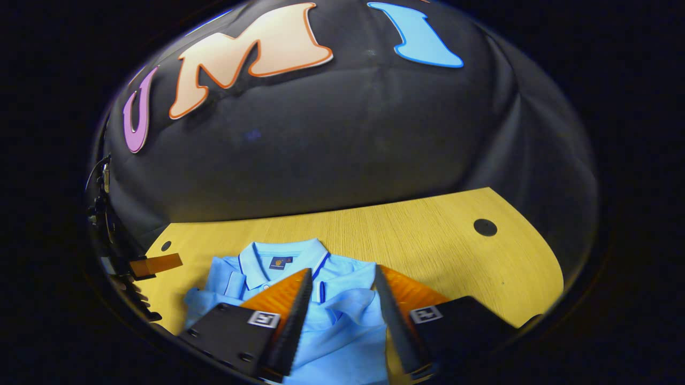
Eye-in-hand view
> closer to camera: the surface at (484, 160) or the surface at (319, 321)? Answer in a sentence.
Weighing the surface at (484, 160) against the surface at (319, 321) for camera distance, the nearer is the surface at (319, 321).
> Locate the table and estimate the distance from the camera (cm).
(428, 235), 27 centimeters
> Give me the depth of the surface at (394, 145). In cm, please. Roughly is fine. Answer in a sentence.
From the viewpoint of this photo, the surface at (394, 145) is 30 centimeters away.
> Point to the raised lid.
I can't find the raised lid in this picture.
